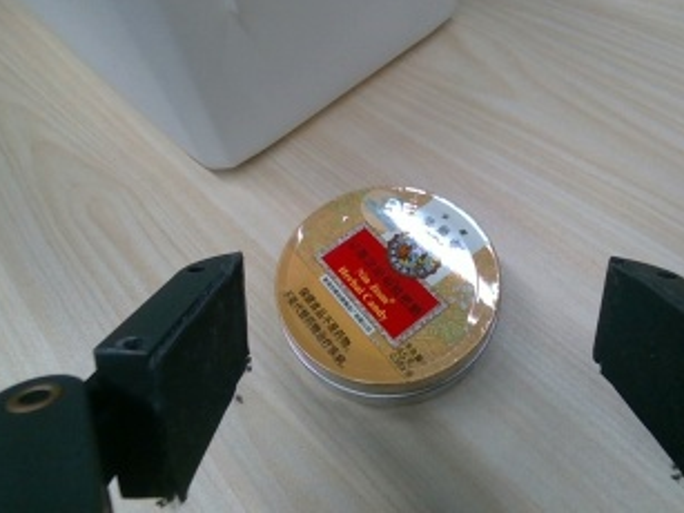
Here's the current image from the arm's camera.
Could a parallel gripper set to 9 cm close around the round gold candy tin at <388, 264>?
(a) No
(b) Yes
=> (b)
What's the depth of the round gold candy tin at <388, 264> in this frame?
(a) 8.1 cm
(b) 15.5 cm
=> (b)
